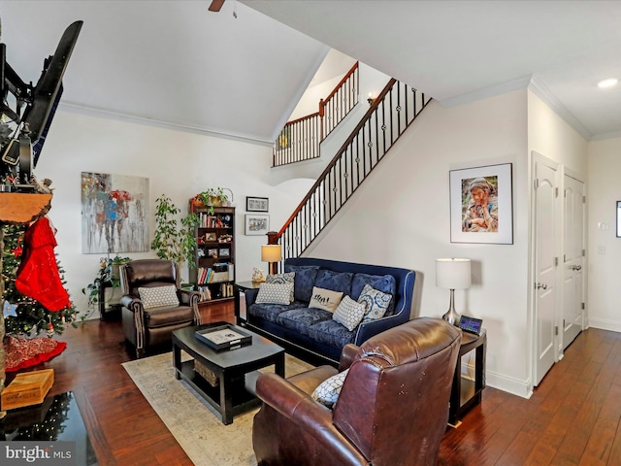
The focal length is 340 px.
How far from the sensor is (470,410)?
2689 mm

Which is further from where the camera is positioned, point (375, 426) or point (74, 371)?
point (74, 371)

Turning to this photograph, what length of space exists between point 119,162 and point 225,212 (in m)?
1.89

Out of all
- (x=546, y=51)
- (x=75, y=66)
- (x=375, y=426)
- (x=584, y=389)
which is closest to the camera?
(x=375, y=426)

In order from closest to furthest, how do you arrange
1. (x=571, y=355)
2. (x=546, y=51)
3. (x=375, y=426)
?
(x=375, y=426), (x=546, y=51), (x=571, y=355)

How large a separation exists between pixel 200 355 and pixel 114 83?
4.40 metres

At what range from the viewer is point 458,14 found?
1982 millimetres

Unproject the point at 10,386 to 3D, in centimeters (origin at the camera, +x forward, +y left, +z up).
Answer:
(210, 186, -95)

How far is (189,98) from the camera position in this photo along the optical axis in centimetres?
565

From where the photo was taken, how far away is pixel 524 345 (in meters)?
2.91

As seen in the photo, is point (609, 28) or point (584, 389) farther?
point (584, 389)

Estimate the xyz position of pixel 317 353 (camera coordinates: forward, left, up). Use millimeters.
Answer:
(3402, -73, -1215)

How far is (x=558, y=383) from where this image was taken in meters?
3.13

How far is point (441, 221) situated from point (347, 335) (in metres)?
1.48

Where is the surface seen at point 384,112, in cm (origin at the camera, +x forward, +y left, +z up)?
(425, -93, 152)

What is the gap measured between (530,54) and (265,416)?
9.87 ft

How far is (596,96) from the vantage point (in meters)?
3.24

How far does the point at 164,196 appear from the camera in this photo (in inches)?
234

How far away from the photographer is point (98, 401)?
2.79 meters

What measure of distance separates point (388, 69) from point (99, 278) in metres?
5.06

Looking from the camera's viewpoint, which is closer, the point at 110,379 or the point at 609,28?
the point at 609,28

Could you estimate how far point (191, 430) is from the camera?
2410 millimetres

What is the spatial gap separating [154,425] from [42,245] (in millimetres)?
1486
